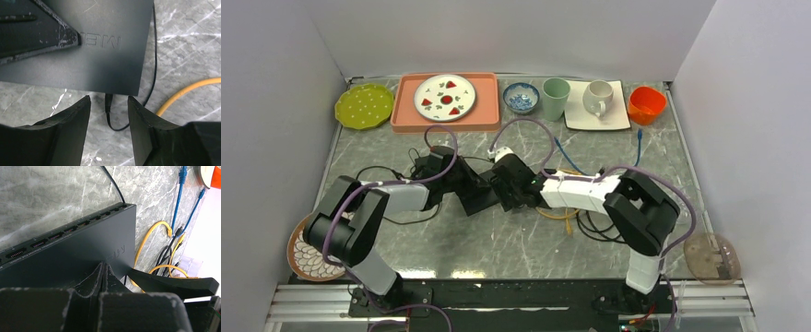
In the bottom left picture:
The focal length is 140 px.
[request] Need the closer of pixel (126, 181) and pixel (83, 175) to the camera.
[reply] pixel (83, 175)
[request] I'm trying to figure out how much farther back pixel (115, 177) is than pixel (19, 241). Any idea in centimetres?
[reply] 5.1
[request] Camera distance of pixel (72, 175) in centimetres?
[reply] 11.7
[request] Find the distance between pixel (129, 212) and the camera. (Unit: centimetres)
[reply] 15.6
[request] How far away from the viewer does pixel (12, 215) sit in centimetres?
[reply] 9.5
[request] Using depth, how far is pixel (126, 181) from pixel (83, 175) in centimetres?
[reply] 6.7
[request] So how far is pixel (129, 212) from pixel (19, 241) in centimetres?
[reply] 11.2
